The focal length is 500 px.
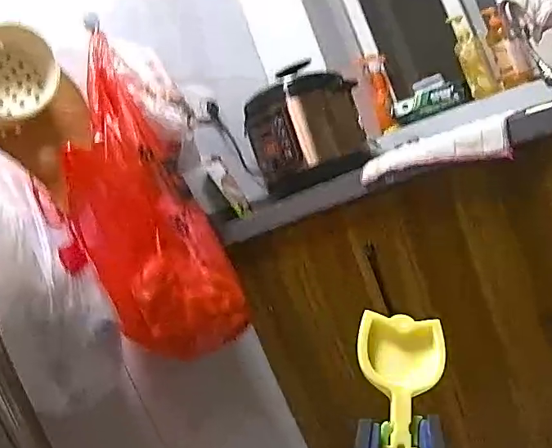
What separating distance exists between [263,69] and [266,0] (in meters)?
0.229

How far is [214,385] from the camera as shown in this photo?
1.031 meters

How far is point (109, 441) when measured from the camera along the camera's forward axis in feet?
2.608

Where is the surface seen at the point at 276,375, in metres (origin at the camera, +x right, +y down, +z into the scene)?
(-0.004, 0.361, 1.176)

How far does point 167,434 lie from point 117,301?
0.962 ft

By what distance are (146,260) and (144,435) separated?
0.318 m

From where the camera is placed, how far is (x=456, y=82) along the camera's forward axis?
1395mm

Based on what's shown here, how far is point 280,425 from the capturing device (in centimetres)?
114.0

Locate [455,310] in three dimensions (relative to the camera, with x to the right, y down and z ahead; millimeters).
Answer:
(333, 158, 884)

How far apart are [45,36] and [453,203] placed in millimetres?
903

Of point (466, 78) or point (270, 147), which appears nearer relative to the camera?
point (270, 147)

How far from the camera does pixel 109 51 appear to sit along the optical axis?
3.333 feet

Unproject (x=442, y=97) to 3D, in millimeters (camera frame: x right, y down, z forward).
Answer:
(467, -383, 1390)

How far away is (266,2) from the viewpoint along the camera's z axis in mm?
1483

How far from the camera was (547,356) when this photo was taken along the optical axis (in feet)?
2.605

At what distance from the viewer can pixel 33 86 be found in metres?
0.896

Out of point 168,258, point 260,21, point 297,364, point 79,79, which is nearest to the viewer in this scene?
point 168,258

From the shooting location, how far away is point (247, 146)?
1.343 meters

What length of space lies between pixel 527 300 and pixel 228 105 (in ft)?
3.005

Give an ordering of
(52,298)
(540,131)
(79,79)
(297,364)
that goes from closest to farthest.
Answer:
(52,298) < (540,131) < (79,79) < (297,364)

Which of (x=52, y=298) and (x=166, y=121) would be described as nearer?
(x=52, y=298)

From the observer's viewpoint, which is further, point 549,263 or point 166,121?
point 166,121

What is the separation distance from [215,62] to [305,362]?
845 mm
